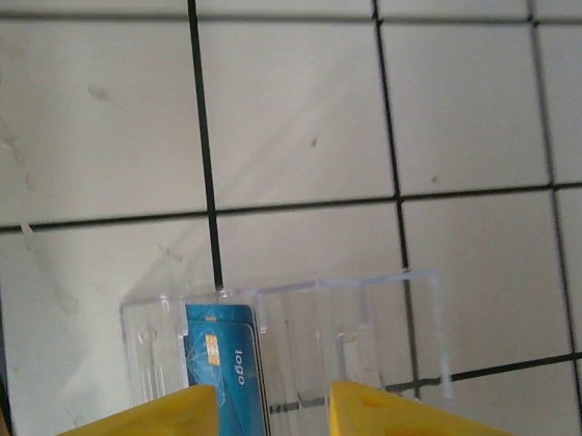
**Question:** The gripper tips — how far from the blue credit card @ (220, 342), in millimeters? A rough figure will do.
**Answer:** 52 millimetres

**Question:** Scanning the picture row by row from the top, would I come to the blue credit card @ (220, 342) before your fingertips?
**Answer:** yes

